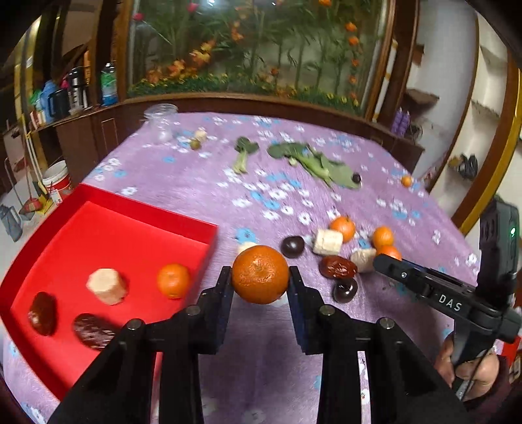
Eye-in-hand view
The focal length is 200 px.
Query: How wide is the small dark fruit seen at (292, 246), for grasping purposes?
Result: approximately 0.028 meters
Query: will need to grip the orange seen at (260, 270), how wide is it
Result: approximately 0.032 meters
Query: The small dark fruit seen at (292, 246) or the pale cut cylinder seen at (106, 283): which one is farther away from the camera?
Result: the small dark fruit
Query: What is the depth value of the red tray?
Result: approximately 0.200 meters
